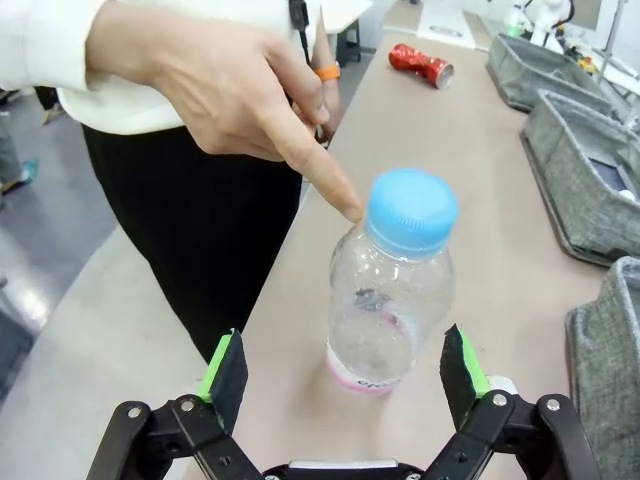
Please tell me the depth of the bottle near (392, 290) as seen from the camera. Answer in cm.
13.7 cm from the camera.

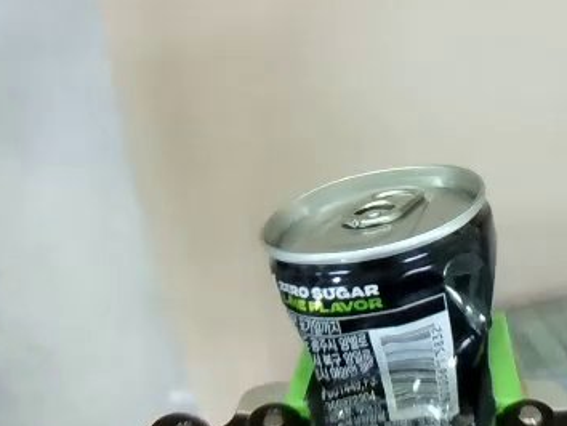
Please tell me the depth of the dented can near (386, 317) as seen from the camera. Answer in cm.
11.2 cm from the camera.

